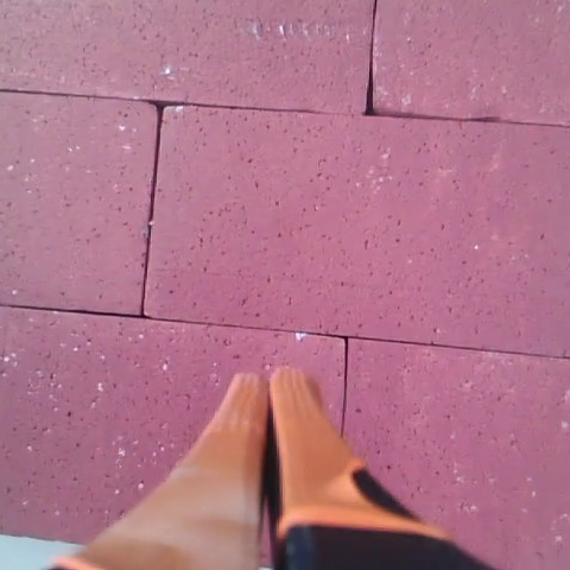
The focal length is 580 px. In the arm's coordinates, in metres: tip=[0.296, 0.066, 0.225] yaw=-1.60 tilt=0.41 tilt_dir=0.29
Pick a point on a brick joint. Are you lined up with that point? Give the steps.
Brick joint: at (344, 369)
Where the gripper would land: (314, 332)
Error right in the picture ~ 0.016 m
Error up in the picture ~ -0.019 m
Picture right, in the arm's axes = (cos(yaw), sin(yaw)) = (cos(-1.60), sin(-1.60)) = (-0.029, -1.000)
Picture up, in the arm's axes = (-sin(yaw), cos(yaw)) = (1.000, -0.029)
Move = error right * picture right + error up * picture up = 0.016 * (-0.029, -1.000) + (-0.019) * (1.000, -0.029) = (-0.019, -0.015) m
New position = tip + move = (0.296, 0.066) + (-0.019, -0.015) = (0.277, 0.051) m
Distance to move = sqrt((-0.019)**2 + (-0.015)**2) = 0.024 m
Lined up (within 0.02 m)? 0.024 >= 0.02, so no
